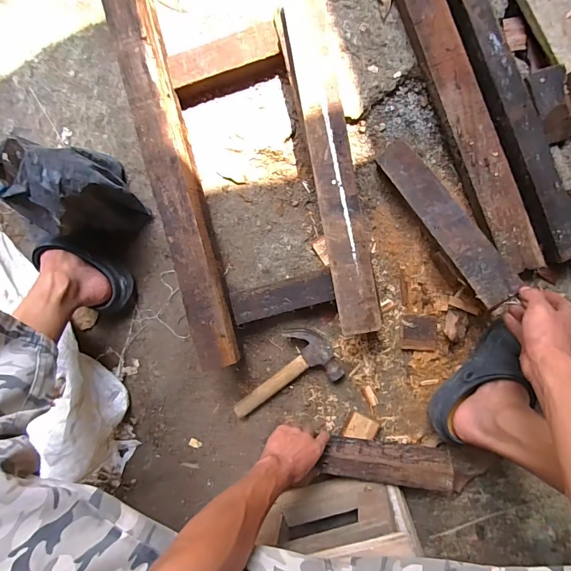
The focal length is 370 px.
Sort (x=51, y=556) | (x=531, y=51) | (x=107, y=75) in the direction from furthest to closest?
1. (x=107, y=75)
2. (x=531, y=51)
3. (x=51, y=556)

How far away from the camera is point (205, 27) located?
0.715 meters

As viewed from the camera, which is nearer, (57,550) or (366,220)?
(57,550)

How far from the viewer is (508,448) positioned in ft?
1.718

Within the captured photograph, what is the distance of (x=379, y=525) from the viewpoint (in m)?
0.512

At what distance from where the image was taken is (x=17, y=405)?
447 mm

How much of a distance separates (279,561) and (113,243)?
0.581 meters

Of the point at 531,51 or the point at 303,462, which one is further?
the point at 531,51

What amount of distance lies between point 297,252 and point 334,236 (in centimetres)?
13.2

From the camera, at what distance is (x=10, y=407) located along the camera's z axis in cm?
43.7

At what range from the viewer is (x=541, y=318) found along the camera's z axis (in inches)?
17.10

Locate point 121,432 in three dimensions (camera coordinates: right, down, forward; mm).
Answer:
(-330, 296, 755)

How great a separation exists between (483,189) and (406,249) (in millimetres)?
154

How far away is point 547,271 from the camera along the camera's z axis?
638 mm

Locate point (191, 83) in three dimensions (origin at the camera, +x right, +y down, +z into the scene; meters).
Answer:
(-0.165, -0.356, 0.659)

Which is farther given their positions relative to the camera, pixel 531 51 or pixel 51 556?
pixel 531 51

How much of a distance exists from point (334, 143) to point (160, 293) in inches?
16.93

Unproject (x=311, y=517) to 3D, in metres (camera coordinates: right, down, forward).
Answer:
(0.045, 0.406, 0.657)

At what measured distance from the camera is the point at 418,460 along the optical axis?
61.8 centimetres

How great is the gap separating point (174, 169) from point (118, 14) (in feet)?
0.884

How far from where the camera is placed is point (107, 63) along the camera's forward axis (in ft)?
2.409

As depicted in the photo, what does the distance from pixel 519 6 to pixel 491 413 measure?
2.172 feet

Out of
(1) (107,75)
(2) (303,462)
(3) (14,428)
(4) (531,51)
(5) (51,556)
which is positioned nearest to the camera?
(5) (51,556)
